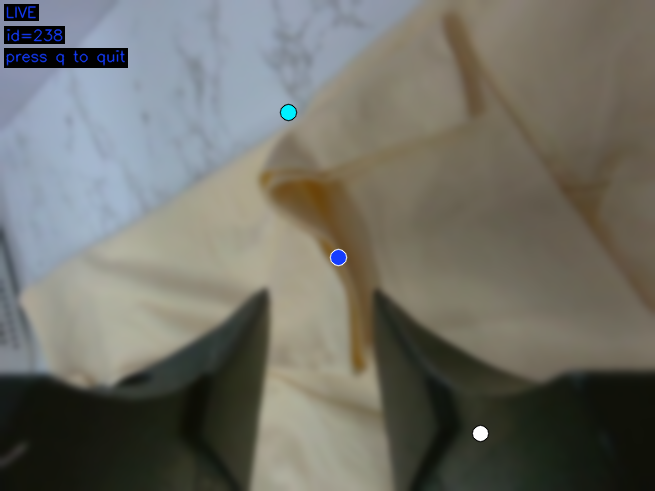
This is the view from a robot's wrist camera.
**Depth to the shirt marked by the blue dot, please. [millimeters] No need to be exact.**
191

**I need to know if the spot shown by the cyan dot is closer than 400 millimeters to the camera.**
yes

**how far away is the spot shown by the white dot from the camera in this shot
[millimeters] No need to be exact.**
50

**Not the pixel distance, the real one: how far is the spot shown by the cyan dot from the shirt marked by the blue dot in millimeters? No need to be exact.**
85

